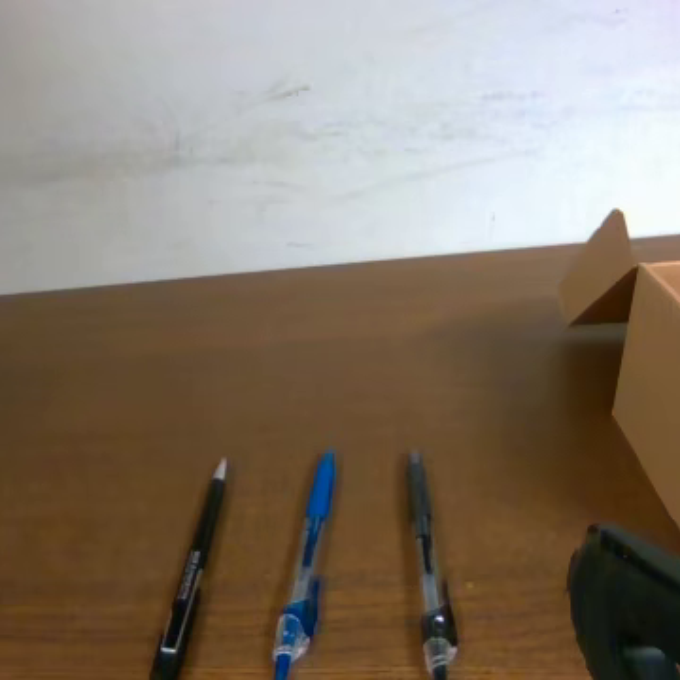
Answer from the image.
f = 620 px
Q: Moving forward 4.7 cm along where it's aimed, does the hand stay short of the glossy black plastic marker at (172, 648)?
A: yep
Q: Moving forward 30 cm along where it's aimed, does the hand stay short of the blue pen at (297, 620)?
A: nope
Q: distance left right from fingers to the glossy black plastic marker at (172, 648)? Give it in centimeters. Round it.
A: left: 5 cm
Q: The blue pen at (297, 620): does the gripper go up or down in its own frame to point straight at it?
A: down
